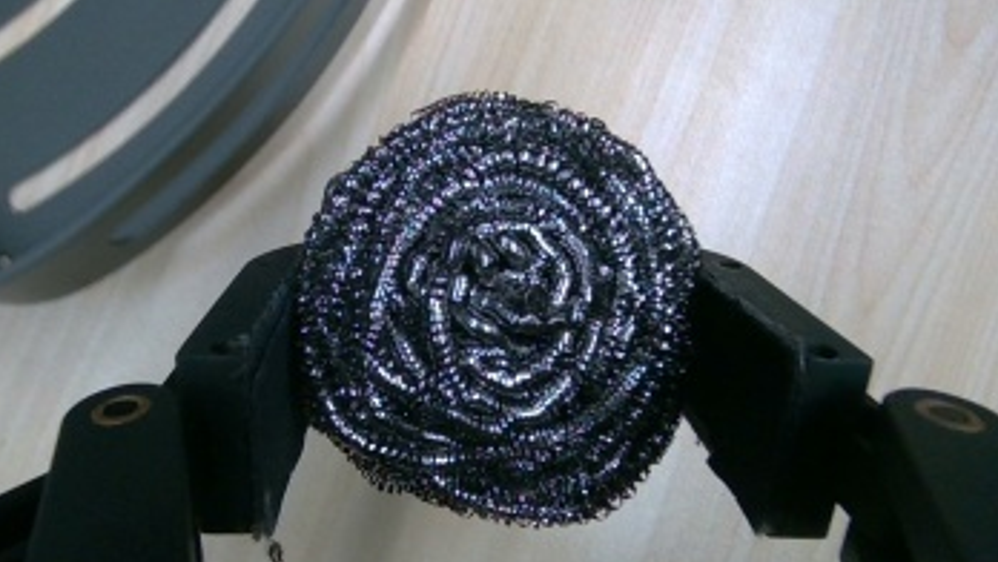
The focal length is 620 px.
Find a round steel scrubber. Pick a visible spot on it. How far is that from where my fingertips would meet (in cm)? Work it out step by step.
Where the fingertips would meet: at (489, 291), depth ≈ 11.4 cm
Round steel scrubber: at (500, 265), depth ≈ 8.1 cm
Ahead = object depth − fingertip depth = 8.1 − 11.4 = -3.3 cm
Right of the fingertips ≈ -0.1 cm
Down from the fingertips ≈ -0.5 cm
Distance = √(ahead² + right² + down²) = √((-3.3)² + (-0.1)² + (-0.5)²) = 3.3 cm
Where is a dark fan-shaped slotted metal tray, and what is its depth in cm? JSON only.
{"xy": [24, 156], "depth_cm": 17.1}
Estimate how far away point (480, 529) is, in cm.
17.1
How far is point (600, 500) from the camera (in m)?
0.083
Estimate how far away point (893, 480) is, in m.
0.061
